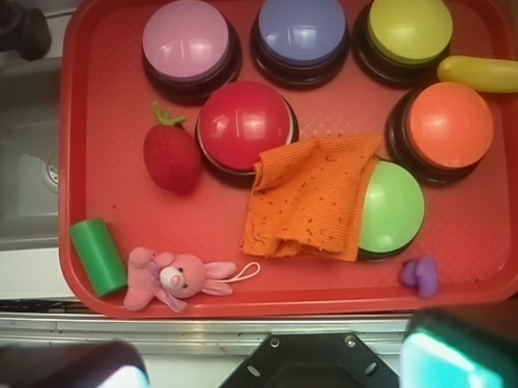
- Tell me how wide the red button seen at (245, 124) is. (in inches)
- 2.9 inches.
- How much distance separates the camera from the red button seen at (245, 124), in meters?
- 0.253 meters.
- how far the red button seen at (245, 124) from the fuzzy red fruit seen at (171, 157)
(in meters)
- 0.059 meters.
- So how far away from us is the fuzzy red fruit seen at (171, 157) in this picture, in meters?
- 0.246 meters.
